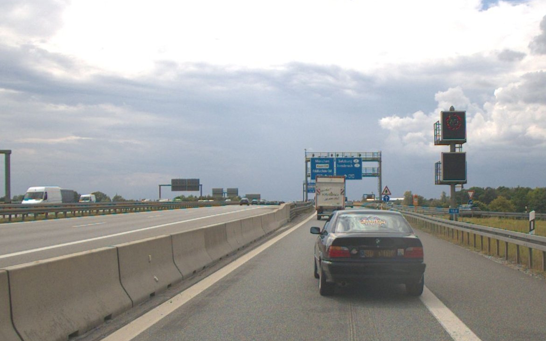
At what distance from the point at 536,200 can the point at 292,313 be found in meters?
9.69

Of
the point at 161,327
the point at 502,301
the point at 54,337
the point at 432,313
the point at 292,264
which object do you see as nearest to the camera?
the point at 54,337

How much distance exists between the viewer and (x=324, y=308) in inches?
419

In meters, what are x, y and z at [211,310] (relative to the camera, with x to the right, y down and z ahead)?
(-0.85, 1.85, 10.53)

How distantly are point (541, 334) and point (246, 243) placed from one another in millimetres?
16005

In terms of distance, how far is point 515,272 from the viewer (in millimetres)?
16025

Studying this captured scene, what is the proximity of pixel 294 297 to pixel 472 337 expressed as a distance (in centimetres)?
413

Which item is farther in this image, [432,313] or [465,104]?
[465,104]

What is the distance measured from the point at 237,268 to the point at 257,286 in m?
3.49

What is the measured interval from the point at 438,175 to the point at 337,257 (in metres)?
34.5

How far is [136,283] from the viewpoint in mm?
11201

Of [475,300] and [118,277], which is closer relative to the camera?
[118,277]

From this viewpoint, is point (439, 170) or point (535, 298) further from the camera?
point (439, 170)

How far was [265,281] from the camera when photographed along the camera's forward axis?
14.2 meters

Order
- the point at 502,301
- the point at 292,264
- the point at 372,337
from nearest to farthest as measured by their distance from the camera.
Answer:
the point at 372,337 → the point at 502,301 → the point at 292,264

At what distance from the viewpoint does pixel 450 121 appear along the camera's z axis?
1692 inches

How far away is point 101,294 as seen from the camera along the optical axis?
9.66 m

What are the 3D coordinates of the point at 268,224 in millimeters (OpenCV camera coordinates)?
(-194, 2390, 34896)

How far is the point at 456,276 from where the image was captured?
1528 cm

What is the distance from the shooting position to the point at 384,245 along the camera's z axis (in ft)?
35.7

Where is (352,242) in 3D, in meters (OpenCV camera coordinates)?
(1.16, 1.00, 10.98)

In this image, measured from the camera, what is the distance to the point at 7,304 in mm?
7019

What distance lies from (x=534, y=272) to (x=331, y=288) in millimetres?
7121
